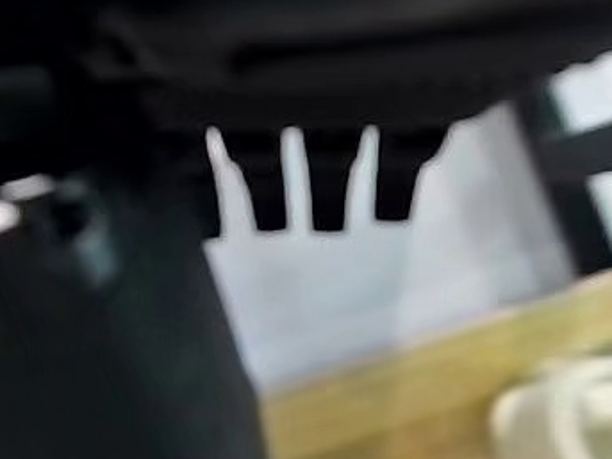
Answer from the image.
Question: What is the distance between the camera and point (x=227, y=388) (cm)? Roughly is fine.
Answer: I'd estimate 7 cm.

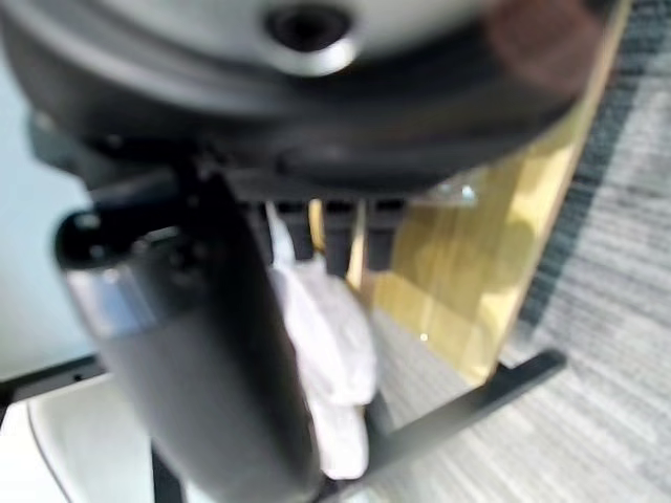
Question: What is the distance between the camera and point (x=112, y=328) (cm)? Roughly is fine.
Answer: I'd estimate 5 cm.

